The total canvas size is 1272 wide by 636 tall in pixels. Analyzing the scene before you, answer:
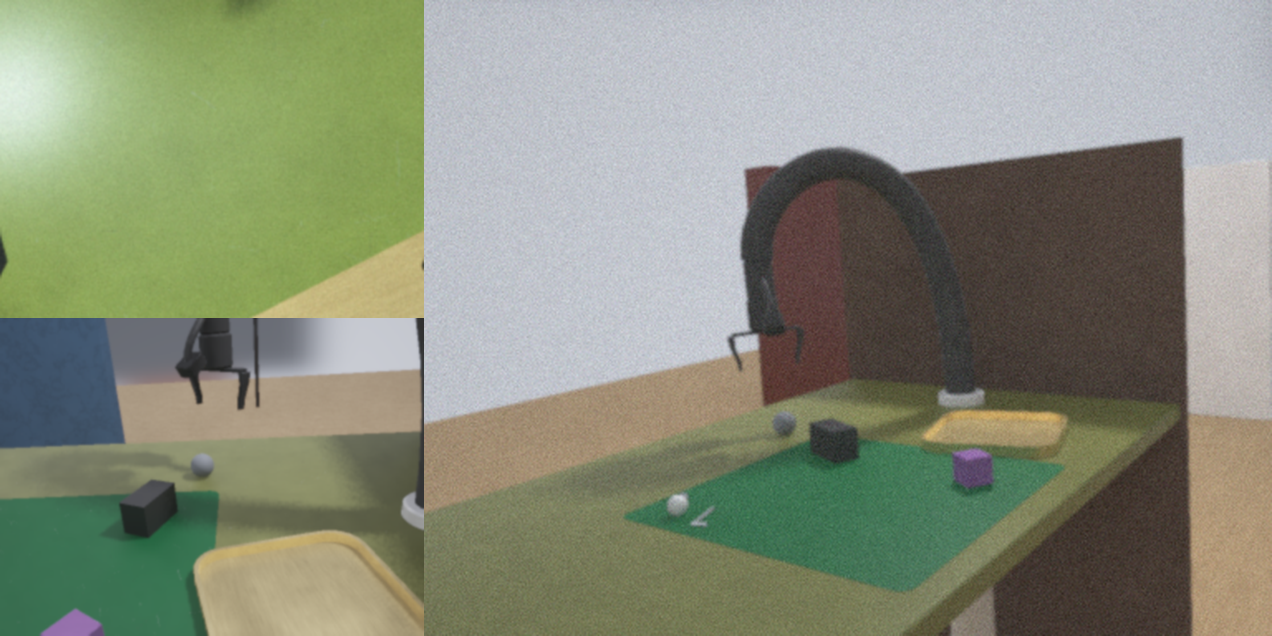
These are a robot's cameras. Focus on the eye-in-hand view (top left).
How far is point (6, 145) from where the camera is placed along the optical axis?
0.664ft

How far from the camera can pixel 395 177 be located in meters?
0.22

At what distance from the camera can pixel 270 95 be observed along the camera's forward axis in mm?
198

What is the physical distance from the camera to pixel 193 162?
21.2 centimetres

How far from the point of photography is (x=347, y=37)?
18.8cm

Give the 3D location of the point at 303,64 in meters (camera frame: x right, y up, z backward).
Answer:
(0.041, 0.043, -0.192)

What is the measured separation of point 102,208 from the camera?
0.22 meters

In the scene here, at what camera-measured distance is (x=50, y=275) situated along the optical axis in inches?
9.61

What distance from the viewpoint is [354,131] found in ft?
0.68

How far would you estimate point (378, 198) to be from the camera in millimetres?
227
